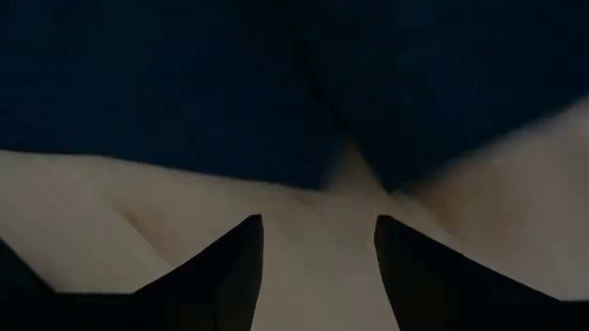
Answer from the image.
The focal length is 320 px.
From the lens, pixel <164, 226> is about 130 millimeters away.
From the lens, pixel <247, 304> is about 77 millimeters away.
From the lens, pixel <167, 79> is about 119 millimeters away.
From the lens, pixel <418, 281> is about 74 millimeters away.
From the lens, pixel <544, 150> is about 103 millimeters away.
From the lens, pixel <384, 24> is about 105 millimeters away.
